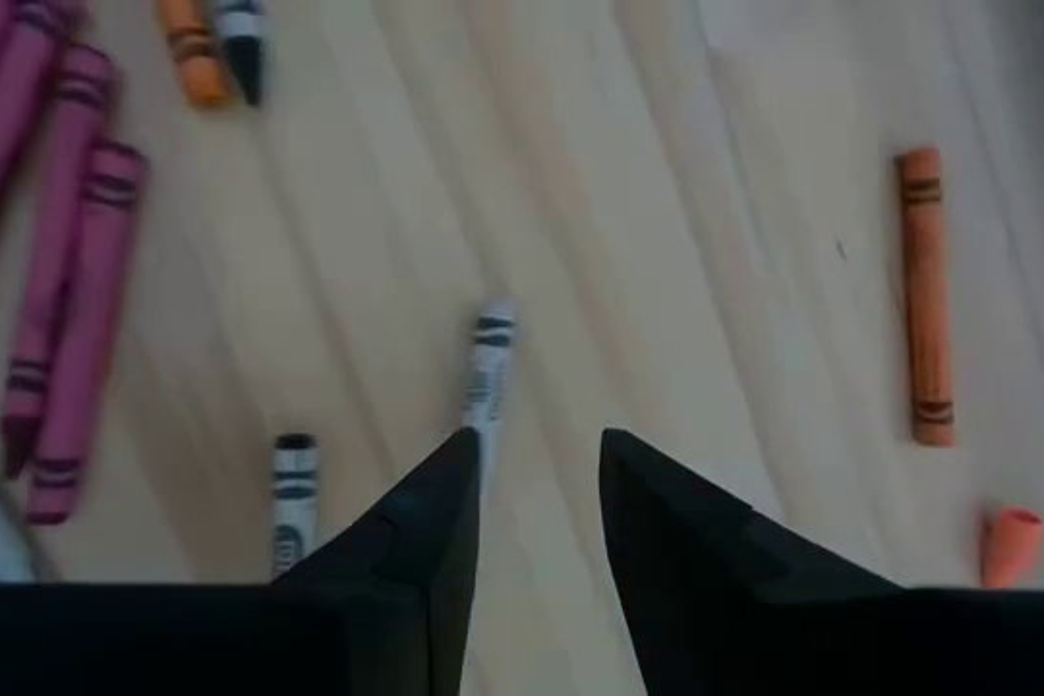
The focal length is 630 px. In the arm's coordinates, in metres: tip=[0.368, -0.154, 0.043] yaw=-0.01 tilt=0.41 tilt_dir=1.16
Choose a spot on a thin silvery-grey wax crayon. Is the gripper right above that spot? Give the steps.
Thin silvery-grey wax crayon: pixel (486, 372)
Where the gripper would land: (494, 431)
Error right in the picture ≈ -0.003 m
Error up in the picture ≈ 0.014 m
Picture right, in the arm's axes = (cos(yaw), sin(yaw)) = (cos(-0.01), sin(-0.01)) = (1.000, -0.010)
Picture up, in the arm's axes = (-sin(yaw), cos(yaw)) = (0.010, 1.000)
Move = error right * picture right + error up * picture up = -0.003 * (1.000, -0.010) + 0.014 * (0.010, 1.000) = (-0.003, 0.014) m
New position = tip + move = (0.368, -0.154) + (-0.003, 0.014) = (0.365, -0.140) m
Length of the move = sqrt((-0.003)^2 + 0.014^2) = 0.014 m
Lined up (within 0.02 m)? 0.014 < 0.02, so yes
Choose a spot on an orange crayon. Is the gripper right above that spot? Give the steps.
Orange crayon: pixel (921, 292)
Where the gripper would land: (494, 431)
Error right in the picture ≈ 0.118 m
Error up in the picture ≈ 0.036 m
Picture right, in the arm's axes = (cos(yaw), sin(yaw)) = (cos(-0.01), sin(-0.01)) = (1.000, -0.010)
Picture up, in the arm's axes = (-sin(yaw), cos(yaw)) = (0.010, 1.000)
Move = error right * picture right + error up * picture up = 0.118 * (1.000, -0.010) + 0.036 * (0.010, 1.000) = (0.118, 0.035) m
New position = tip + move = (0.368, -0.154) + (0.118, 0.035) = (0.486, -0.119) m
Length of the move = sqrt(0.118^2 + 0.035^2) = 0.123 m
Lined up (within 0.02 m)? 0.123 >= 0.02, so no
